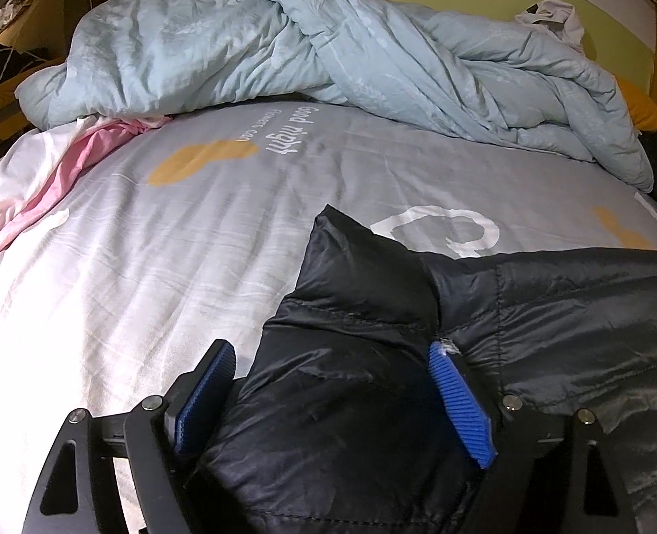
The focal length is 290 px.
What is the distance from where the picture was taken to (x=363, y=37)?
0.35 metres

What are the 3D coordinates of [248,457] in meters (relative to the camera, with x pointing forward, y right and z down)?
(0.063, -0.021, 0.050)

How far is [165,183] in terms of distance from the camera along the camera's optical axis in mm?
262

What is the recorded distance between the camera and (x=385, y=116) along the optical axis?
43.8cm

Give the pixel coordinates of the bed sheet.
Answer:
[69,290]

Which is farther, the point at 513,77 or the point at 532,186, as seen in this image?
the point at 513,77

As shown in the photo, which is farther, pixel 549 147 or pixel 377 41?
pixel 549 147

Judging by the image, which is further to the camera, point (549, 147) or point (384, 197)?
point (549, 147)

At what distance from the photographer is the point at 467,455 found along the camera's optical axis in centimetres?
6.2

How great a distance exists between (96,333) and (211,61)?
43.9 cm

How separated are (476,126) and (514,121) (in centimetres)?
10.4

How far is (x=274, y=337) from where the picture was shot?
0.361ft

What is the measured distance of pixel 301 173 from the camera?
0.28 metres

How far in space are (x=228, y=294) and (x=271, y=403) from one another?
9.6 centimetres

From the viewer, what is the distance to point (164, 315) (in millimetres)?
146

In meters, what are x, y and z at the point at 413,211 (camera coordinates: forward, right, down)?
(0.246, 0.075, -0.049)

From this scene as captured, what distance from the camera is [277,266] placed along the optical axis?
0.18 m

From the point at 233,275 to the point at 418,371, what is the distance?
12.3 cm
